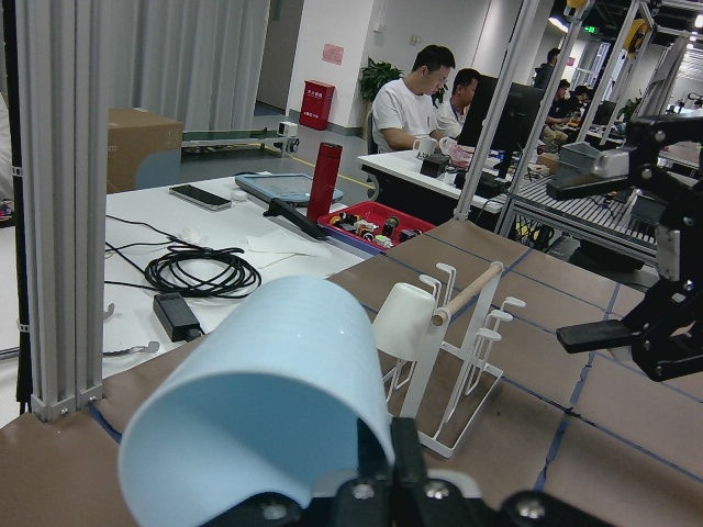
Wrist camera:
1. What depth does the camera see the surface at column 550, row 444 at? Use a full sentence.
The camera is separated from the surface at column 550, row 444 by 69.2 centimeters.
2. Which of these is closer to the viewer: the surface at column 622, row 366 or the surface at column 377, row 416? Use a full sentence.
Of the surface at column 622, row 366 and the surface at column 377, row 416, the lower depth value goes to the surface at column 377, row 416.
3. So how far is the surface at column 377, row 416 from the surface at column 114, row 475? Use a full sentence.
The direct distance between the surface at column 377, row 416 and the surface at column 114, row 475 works out to 46.0 centimeters.
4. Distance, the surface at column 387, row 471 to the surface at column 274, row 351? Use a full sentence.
The straight-line distance between the surface at column 387, row 471 and the surface at column 274, row 351 is 4.1 centimeters.
